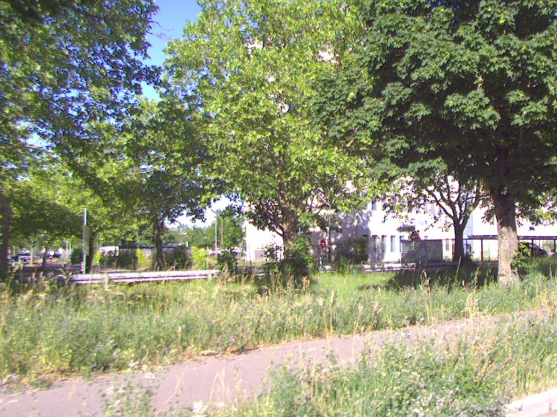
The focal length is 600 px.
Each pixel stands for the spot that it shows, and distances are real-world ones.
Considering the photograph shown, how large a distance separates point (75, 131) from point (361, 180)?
35.2 ft

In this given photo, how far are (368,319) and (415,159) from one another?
5.71m

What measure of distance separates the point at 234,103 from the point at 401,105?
8.13 meters

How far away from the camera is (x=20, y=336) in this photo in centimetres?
697

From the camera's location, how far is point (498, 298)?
11.9m

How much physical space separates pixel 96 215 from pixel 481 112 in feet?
132

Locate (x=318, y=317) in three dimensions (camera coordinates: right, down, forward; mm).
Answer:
(581, 1488, 8442)

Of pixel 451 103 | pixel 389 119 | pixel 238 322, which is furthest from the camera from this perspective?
pixel 389 119

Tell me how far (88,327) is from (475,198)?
28994 millimetres

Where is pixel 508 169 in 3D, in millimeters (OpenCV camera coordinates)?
(5661, -921, 14336)

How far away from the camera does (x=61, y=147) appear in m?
20.1

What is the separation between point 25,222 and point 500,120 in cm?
4063

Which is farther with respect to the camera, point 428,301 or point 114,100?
point 114,100

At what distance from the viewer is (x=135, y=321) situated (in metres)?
7.54

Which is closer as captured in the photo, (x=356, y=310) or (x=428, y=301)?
(x=356, y=310)

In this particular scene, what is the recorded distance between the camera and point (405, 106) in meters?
12.9

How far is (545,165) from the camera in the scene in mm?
12901

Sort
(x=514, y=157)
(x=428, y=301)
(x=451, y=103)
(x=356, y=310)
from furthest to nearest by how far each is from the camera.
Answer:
(x=514, y=157)
(x=451, y=103)
(x=428, y=301)
(x=356, y=310)

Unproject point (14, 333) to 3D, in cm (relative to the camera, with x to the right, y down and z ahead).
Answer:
(-297, 137, 701)

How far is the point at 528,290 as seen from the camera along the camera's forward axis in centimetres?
1290

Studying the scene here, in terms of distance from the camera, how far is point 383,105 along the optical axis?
517 inches

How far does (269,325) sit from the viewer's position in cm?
860

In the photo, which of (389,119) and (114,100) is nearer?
(389,119)
